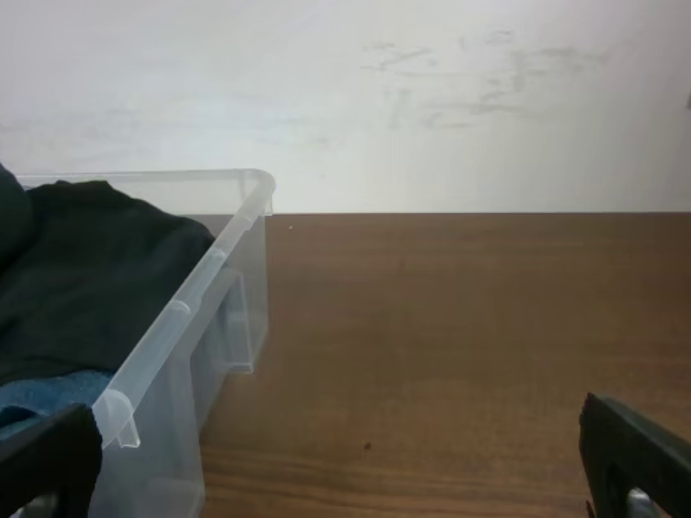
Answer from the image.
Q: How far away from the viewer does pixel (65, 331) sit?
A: 21.2 cm
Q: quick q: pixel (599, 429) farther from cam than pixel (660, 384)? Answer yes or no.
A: no
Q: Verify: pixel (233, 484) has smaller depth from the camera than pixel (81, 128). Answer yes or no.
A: yes
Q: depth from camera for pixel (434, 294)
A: 45.7 cm
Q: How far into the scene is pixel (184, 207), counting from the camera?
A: 38.4 cm
